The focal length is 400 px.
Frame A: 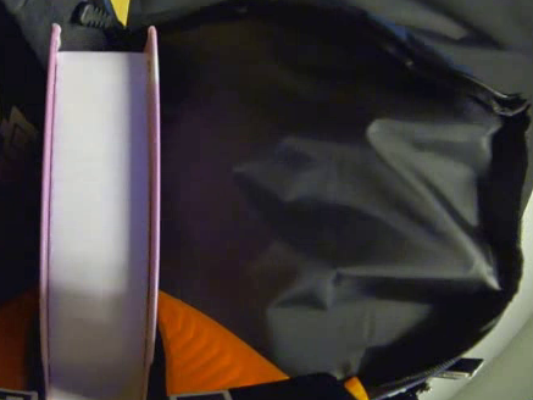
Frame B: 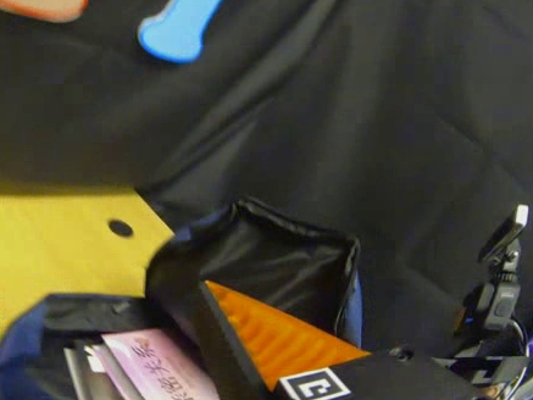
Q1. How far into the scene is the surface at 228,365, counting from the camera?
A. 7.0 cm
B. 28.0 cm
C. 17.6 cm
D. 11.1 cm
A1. D. 11.1 cm

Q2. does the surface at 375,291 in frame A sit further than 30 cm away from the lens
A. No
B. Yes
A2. A. No

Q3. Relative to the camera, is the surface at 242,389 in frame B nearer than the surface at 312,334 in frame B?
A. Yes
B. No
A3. A. Yes

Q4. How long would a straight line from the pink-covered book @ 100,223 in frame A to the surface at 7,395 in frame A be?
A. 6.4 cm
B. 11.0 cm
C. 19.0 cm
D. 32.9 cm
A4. A. 6.4 cm

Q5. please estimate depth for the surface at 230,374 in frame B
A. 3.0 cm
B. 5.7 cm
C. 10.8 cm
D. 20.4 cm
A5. C. 10.8 cm

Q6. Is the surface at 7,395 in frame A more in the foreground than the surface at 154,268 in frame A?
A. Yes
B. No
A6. A. Yes

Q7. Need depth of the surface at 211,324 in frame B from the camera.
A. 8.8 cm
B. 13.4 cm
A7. B. 13.4 cm

